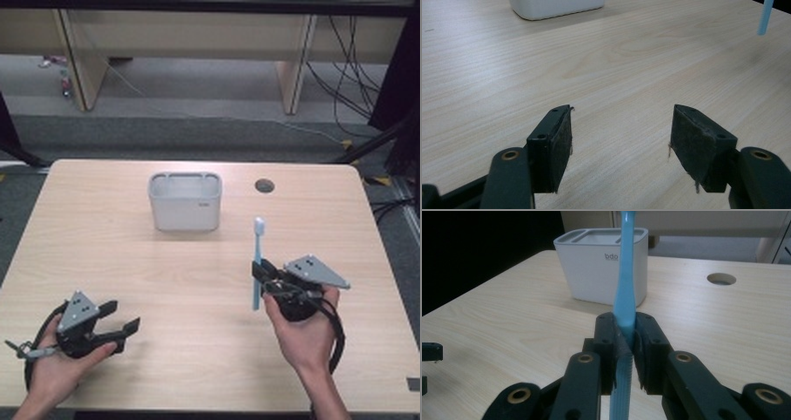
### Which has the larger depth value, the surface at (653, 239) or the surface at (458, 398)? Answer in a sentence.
In terms of distance to the camera, between the surface at (653, 239) and the surface at (458, 398) the larger belongs to the surface at (653, 239).

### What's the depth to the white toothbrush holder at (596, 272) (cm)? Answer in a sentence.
From the lens, the white toothbrush holder at (596, 272) is about 30.0 cm away.

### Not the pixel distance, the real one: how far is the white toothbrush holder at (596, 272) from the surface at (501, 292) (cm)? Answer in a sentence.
The estimated distance from the surface at (501, 292) to the white toothbrush holder at (596, 272) is 26.8 cm.

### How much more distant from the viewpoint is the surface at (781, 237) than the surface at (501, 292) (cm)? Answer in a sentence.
Measured from the camera, the surface at (781, 237) sits behind the surface at (501, 292) by 76.6 cm.

